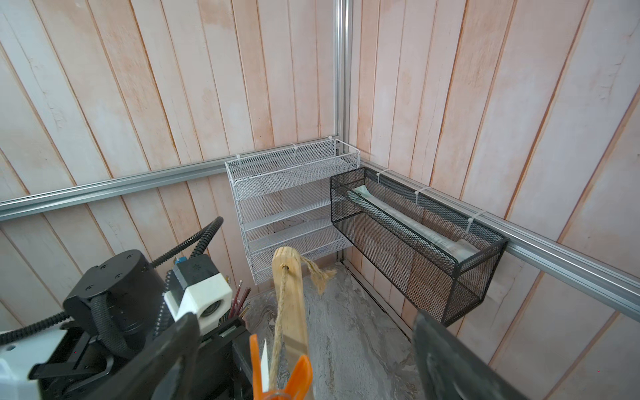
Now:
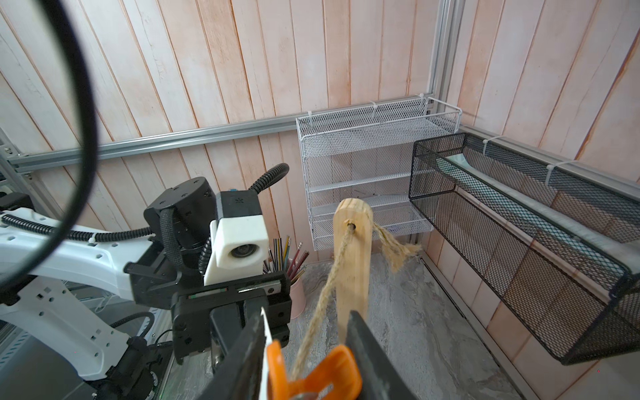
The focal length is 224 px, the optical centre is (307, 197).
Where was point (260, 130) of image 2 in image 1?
[187, 175]
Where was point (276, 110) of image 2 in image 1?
[203, 154]
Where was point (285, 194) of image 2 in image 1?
[220, 235]
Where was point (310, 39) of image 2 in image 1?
[232, 92]
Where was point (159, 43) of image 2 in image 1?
[57, 91]
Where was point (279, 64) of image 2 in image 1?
[203, 112]
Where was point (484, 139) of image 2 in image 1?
[377, 172]
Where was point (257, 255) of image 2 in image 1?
[222, 309]
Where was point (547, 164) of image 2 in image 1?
[414, 190]
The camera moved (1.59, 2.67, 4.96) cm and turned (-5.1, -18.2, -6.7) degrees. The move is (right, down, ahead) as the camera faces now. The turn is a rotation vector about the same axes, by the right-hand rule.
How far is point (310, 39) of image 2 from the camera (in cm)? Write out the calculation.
In image 1: (232, 92)
Lens distortion: small, but non-square pixels can throw off triangulation
Depth by eye ~ 47.0 cm
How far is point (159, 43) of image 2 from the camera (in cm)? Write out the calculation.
In image 1: (57, 91)
Lens distortion: small, but non-square pixels can throw off triangulation
Depth by eye ~ 45.1 cm
